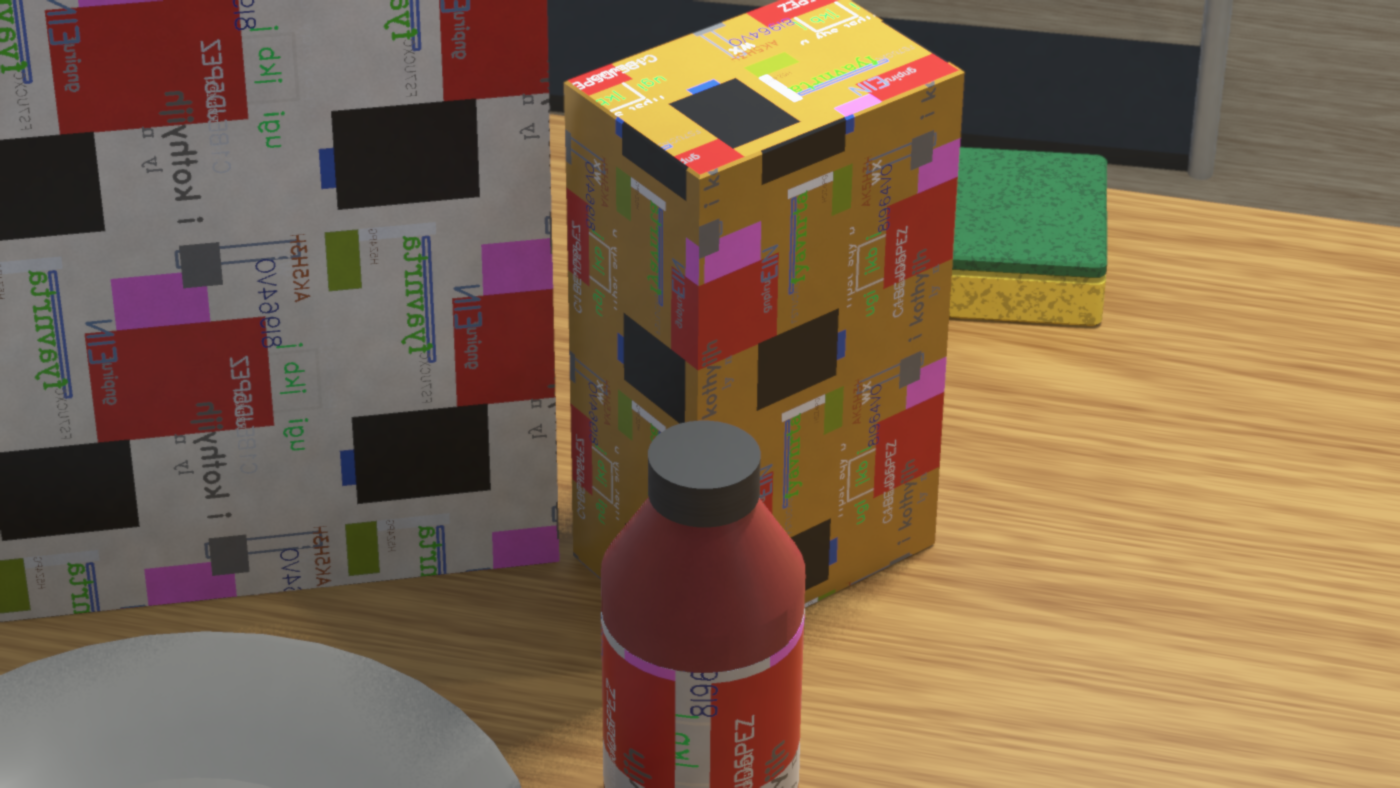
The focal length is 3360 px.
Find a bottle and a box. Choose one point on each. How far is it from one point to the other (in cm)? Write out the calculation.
Bottle: pixel (702, 624), depth: about 89.3 cm
Box: pixel (767, 274), depth: about 95.6 cm
Difference across the image: about 9.7 cm
Depth difference = 95.6 - 89.3 = 6.3 cm
Straight-line distance = sqrt(difference across the image^2 + depth difference^2) = sqrt(9.7^2 + 6.3^2) = 11.6 cm
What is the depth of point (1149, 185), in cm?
275.2
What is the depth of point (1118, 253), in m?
1.206
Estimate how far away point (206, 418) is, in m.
1.004
